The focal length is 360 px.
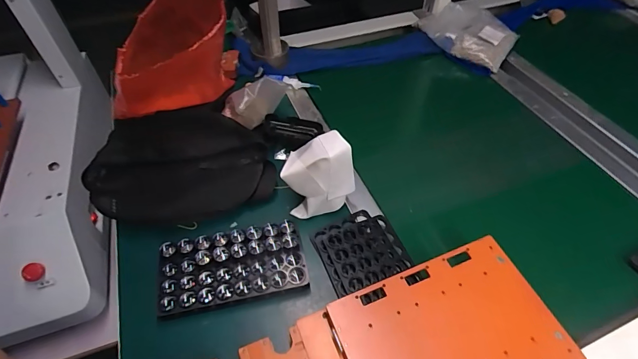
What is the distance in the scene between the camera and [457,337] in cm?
39.3

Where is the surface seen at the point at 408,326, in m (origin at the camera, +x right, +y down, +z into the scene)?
(0.100, 0.164, 0.399)

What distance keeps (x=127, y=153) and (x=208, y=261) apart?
0.831 feet

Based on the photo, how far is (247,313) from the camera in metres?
0.470

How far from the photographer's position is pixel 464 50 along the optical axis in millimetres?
823

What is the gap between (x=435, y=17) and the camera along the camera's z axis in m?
0.934

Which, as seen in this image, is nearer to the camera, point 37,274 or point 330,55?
point 37,274

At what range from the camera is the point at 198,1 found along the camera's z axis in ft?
1.919

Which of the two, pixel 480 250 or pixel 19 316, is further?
pixel 19 316

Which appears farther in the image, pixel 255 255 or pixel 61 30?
pixel 61 30

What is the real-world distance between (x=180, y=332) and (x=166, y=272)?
8.1 centimetres

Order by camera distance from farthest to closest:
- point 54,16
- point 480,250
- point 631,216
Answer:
point 54,16, point 631,216, point 480,250

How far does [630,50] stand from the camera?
3.052ft

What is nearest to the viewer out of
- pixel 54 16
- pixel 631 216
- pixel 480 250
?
pixel 480 250

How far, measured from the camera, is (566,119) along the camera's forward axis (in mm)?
715

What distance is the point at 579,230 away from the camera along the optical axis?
1.791 feet

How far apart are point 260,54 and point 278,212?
395 mm

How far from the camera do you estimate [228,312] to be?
471 millimetres

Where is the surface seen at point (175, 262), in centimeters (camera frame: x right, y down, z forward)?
(-19.5, 11.2, 48.6)

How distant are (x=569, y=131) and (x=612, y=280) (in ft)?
1.053

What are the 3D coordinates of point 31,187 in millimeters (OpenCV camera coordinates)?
(-494, 14, 614)

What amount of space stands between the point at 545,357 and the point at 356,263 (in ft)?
0.764

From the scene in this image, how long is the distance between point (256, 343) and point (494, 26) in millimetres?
873
